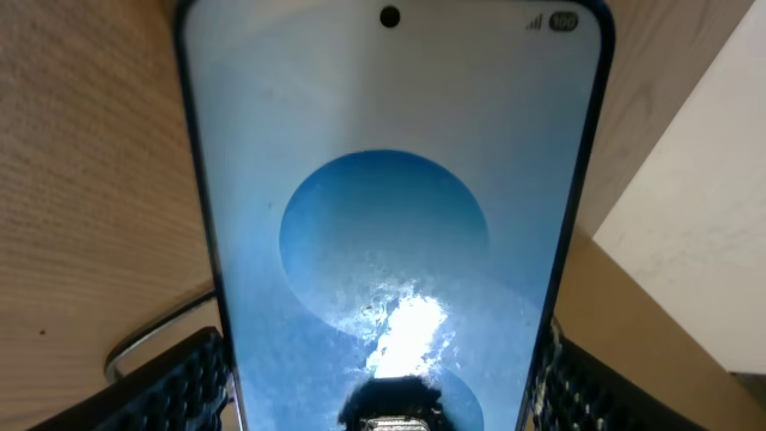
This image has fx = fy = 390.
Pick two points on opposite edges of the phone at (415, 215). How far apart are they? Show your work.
Actual size ≈ 7.3 cm
Endpoints: (204, 215), (573, 215)
Size in the image = 573 - 204 = 369 px
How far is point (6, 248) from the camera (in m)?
0.118
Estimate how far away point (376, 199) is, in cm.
7.5
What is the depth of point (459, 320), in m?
0.085
